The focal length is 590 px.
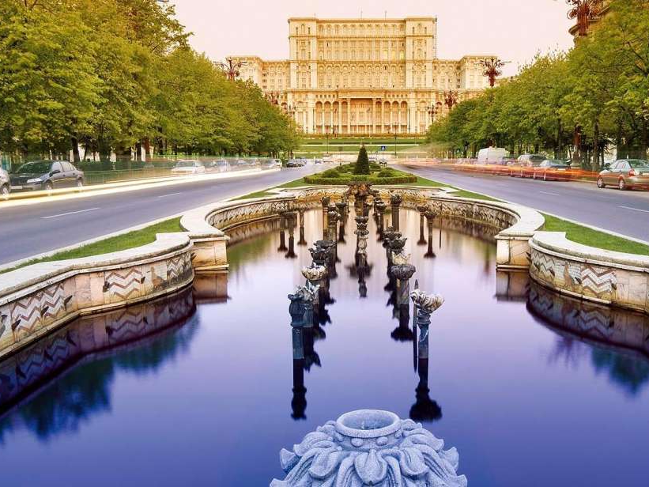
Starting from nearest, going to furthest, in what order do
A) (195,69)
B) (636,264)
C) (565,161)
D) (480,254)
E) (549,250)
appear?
(636,264)
(549,250)
(480,254)
(565,161)
(195,69)

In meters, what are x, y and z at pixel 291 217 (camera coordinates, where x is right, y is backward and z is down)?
(-0.96, -17.59, -0.78)

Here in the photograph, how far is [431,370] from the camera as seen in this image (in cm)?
762

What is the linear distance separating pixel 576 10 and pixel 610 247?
2497 inches

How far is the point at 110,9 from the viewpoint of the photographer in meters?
42.7

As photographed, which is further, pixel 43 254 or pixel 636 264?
pixel 43 254

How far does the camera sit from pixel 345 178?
34.4m

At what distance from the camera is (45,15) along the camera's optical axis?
3227cm

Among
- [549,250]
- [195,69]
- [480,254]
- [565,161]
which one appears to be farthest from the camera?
[195,69]

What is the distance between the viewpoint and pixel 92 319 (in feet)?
32.5

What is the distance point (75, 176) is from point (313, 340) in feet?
106

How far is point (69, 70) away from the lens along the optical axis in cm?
3260

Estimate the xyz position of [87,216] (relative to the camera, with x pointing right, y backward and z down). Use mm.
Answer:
(-8026, -20832, -925)

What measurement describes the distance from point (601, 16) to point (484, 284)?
200 ft

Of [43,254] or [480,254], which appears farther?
[480,254]

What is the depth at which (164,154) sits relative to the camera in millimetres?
64074

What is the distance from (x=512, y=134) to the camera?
200ft

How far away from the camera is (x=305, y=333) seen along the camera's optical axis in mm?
8600

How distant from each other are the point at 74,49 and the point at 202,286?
27.0m

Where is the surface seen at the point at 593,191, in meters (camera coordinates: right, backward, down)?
(14.16, -30.27, -2.73)

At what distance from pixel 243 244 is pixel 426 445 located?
564 inches

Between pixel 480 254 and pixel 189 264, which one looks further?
pixel 480 254

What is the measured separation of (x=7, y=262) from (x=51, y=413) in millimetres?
5765
